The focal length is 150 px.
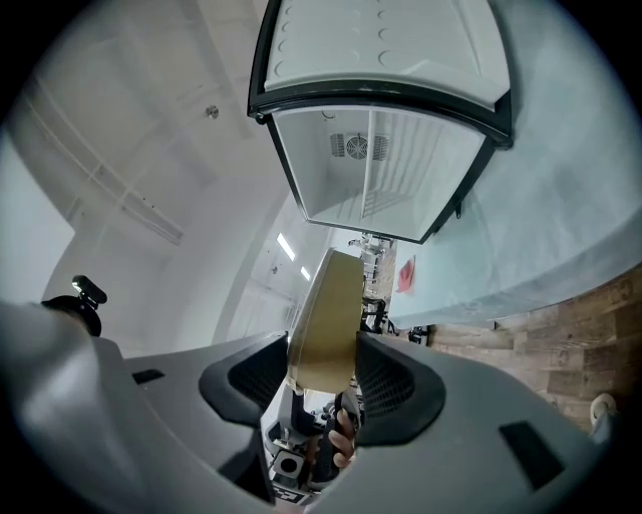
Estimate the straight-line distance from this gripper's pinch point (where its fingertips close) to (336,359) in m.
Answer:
0.03

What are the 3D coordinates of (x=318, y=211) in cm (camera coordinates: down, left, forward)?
(-17.6, 1.6, 55.8)

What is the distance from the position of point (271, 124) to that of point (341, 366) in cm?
42.0

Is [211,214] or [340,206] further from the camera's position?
[211,214]

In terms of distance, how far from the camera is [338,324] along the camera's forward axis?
107 millimetres

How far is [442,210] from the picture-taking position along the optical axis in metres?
0.33

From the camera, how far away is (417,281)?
51.4 centimetres

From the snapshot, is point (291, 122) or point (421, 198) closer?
point (291, 122)

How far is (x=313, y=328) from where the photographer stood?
104 millimetres

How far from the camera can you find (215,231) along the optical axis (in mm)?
1687

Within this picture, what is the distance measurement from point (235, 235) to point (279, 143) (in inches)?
63.23

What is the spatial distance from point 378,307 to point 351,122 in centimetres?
267.1

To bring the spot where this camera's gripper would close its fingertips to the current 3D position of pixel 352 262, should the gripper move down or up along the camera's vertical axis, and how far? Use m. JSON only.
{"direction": "up", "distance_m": 0.049}

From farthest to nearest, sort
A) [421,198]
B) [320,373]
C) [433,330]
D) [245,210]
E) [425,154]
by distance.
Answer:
[245,210] > [433,330] > [421,198] > [425,154] > [320,373]

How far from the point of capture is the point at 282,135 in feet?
0.92

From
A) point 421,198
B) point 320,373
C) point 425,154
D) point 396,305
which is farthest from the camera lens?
point 396,305

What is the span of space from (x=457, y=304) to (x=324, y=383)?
34.0 centimetres

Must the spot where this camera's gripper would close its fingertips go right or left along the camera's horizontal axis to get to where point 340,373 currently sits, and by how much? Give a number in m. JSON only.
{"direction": "right", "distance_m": 0.020}

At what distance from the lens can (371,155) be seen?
0.32 m

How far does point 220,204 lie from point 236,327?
2351 mm

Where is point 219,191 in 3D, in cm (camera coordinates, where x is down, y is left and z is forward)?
(-102.7, 159.6, 196.0)

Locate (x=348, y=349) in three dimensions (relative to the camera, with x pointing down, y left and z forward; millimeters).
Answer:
(68, -19, 100)

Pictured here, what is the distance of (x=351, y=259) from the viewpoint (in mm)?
129

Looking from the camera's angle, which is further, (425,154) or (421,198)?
(421,198)

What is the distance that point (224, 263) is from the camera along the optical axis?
59.27 inches

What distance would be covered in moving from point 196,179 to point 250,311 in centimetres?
271.3

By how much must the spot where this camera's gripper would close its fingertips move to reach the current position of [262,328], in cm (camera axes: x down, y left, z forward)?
(172.0, 149.8, 332.4)
